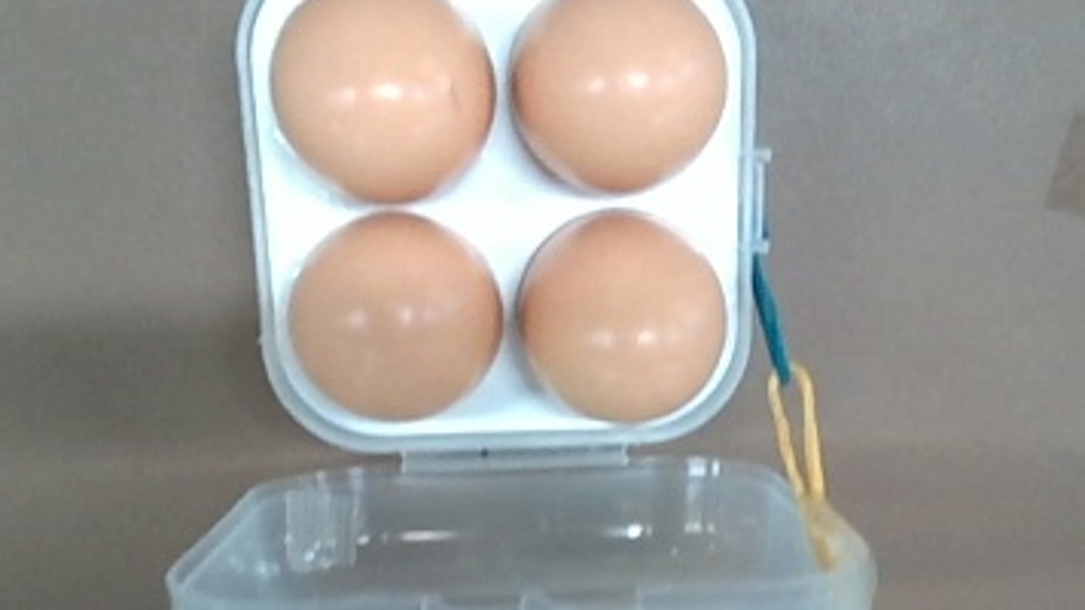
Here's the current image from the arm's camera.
Compute the depth of the pale tray in camera coordinates. No need to be exact. Answer: Close to 241 mm.
Distance, the brown egg located at x=379, y=80 to the pale tray located at x=501, y=413? No need to be exact. Answer: approx 68 mm
For a two-finger grasp, how wide is the brown egg? No need to be exact. Answer: Approximately 43 mm.
Guess how far the brown egg is from the lens. No need to be exact. Answer: 212 mm.
